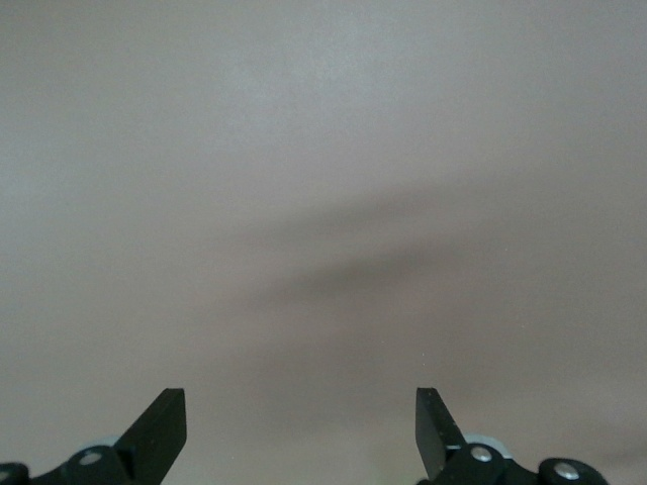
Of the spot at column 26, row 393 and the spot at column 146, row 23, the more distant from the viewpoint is the spot at column 26, row 393.
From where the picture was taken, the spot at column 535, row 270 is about 51.6 cm away.
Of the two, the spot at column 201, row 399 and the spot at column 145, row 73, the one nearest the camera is the spot at column 145, row 73.
